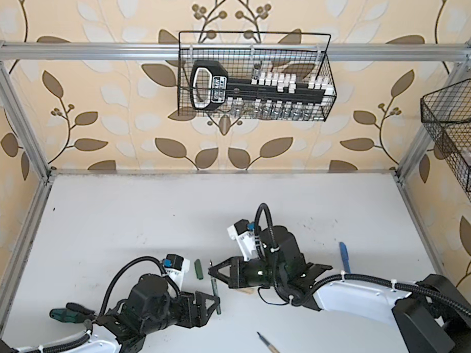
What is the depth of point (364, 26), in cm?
89.8
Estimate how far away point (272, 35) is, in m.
0.906
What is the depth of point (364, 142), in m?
1.172
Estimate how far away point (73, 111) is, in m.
1.087
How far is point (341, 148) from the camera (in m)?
1.186
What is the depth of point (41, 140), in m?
1.176
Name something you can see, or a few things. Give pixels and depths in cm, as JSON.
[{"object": "black socket holder tool", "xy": [211, 88], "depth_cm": 85.2}]
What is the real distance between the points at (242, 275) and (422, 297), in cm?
34.8
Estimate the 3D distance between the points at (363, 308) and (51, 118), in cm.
96.2
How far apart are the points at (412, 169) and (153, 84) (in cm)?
85.5
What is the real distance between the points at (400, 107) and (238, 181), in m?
0.514
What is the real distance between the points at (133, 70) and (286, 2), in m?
0.408
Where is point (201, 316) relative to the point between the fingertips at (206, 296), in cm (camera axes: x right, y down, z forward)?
-1.3, 1.8, -9.6
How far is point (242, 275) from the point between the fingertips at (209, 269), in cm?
10.8
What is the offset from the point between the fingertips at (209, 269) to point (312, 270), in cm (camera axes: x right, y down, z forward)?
19.2, -2.2, -15.5
